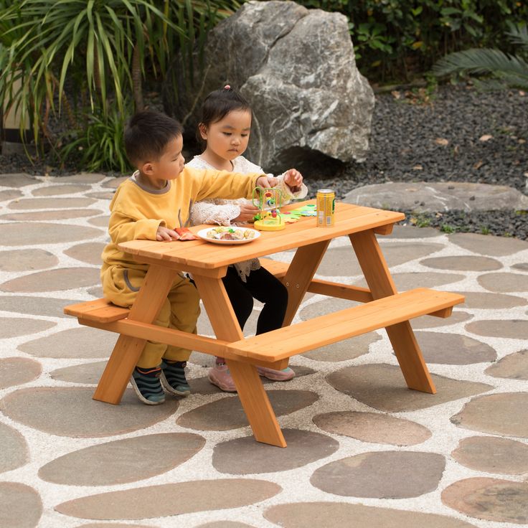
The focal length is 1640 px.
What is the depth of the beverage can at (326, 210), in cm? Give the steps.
Opposite edges: (325, 189), (325, 226)
Actual size ~ 14.6 cm
Apparent size = 226 - 189 = 37 px
Distance from the camera = focal length * actual size / apparent size = 1640 * 14.6 / 37 = 647.1 cm
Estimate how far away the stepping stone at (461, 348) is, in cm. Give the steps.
Opposite edges: (420, 347), (495, 351)
Actual size ~ 34.1 cm
Apparent size = sqrt((495 - 420)**2 + (351 - 347)**2) = 75 px
Distance from the camera = focal length * actual size / apparent size = 1640 * 34.1 / 75 = 745.7 cm
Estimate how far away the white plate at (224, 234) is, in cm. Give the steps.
Opposite edges: (196, 235), (260, 235)
Actual size ~ 23.6 cm
Apparent size = 260 - 196 = 64 px
Distance from the camera = focal length * actual size / apparent size = 1640 * 23.6 / 64 = 604.8 cm
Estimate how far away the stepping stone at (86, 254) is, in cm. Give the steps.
Opposite edges: (65, 250), (101, 253)
Actual size ~ 22.8 cm
Apparent size = sqrt((101 - 65)**2 + (253 - 250)**2) = 36 px
Distance from the camera = focal length * actual size / apparent size = 1640 * 22.8 / 36 = 1038.7 cm
